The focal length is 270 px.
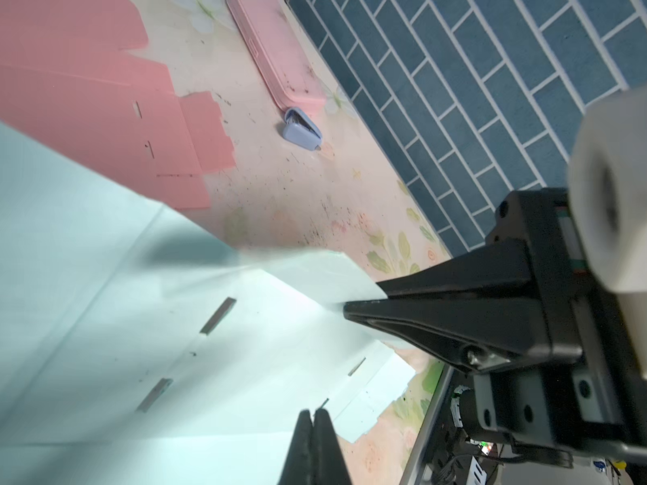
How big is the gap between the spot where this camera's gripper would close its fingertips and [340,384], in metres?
0.108

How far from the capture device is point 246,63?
426 mm

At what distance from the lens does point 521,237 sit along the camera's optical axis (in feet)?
0.405

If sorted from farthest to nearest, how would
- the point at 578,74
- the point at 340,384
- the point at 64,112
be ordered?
the point at 578,74 > the point at 64,112 > the point at 340,384

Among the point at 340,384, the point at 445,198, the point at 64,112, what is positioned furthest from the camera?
the point at 445,198

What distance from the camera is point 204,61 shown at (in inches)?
14.78

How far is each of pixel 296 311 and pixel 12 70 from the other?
1.063 ft

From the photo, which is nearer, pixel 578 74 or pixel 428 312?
pixel 428 312

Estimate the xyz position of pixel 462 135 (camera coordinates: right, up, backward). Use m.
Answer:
(0.263, 0.187, -0.549)

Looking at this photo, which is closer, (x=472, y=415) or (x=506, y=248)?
(x=506, y=248)

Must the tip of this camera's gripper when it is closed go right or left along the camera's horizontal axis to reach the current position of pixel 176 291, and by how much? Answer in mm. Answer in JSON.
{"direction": "left", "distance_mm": 47}

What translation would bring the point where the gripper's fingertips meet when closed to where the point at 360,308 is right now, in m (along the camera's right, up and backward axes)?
(0.023, 0.027, -0.044)

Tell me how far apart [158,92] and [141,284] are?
1.019 ft

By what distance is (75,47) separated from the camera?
27.5 cm

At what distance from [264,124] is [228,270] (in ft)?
1.127

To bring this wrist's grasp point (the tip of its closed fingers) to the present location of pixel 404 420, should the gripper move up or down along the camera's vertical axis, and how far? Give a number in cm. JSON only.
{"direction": "down", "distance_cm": 15.8}

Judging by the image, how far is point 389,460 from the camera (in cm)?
30.5

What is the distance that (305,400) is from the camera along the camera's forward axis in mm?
176

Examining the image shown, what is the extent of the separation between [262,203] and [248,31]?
0.884 feet

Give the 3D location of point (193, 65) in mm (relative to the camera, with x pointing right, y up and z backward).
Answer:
(-169, 211, -360)

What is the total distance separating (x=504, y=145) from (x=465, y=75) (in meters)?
0.135

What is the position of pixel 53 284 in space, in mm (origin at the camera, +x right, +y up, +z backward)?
(-74, -11, -71)

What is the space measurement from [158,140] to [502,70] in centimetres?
53.0

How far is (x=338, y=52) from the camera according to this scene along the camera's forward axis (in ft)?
2.047

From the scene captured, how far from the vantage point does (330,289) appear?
5.03 inches

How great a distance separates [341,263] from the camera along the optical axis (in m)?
0.112

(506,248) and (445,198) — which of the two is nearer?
(506,248)
